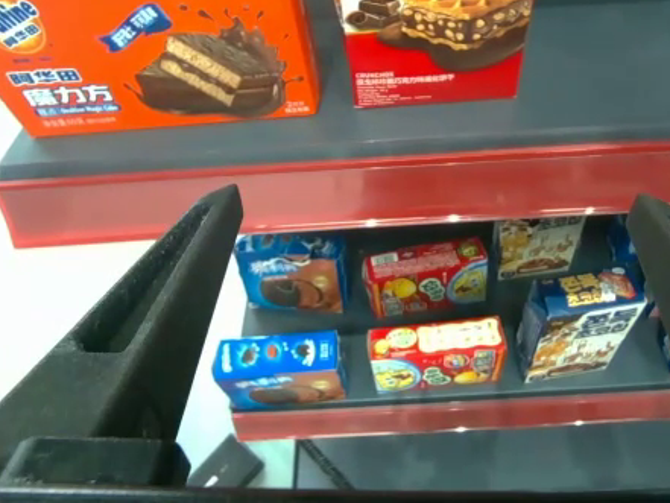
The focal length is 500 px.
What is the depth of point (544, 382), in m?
0.558
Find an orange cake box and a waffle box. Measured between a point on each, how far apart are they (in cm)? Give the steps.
Orange cake box: at (116, 41), depth ≈ 23.1 cm
Waffle box: at (433, 9), depth ≈ 23.3 cm
Gap in the image plane ≈ 15.0 cm
Depth gap = 23.3 - 23.1 = 0.2 cm
Distance = √(gap in the image plane² + depth gap²) = √(15.0² + 0.2²) = 15.0 cm
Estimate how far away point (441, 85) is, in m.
0.268
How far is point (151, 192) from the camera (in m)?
0.263
